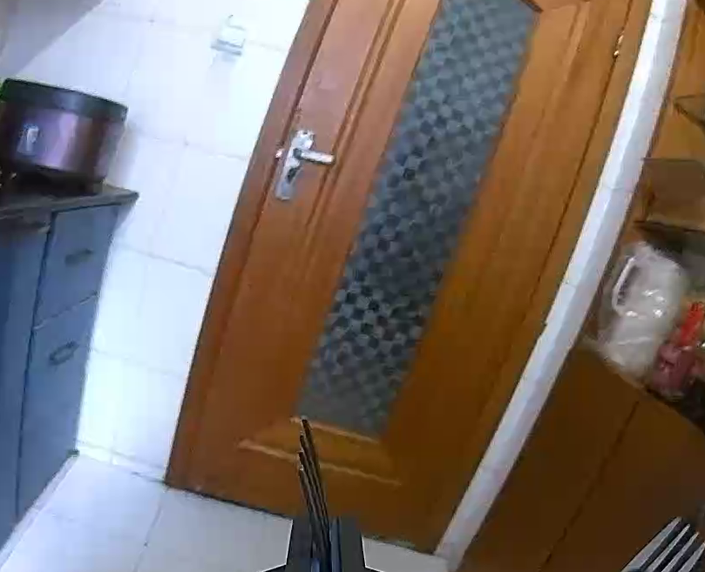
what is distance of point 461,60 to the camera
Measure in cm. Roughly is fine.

Somewhere near 129 cm.

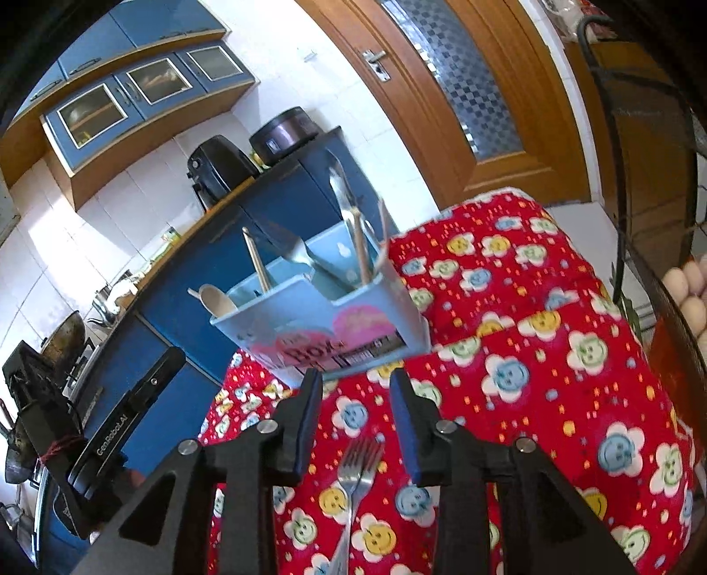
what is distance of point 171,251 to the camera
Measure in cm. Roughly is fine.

Somewhere near 58 cm.

